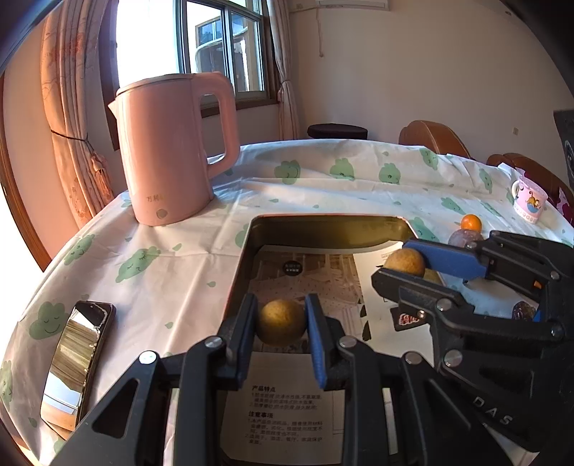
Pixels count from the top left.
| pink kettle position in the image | column 172, row 151 |
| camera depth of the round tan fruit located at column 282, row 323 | 9.8 centimeters |
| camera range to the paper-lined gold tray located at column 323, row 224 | 20.2 centimeters |
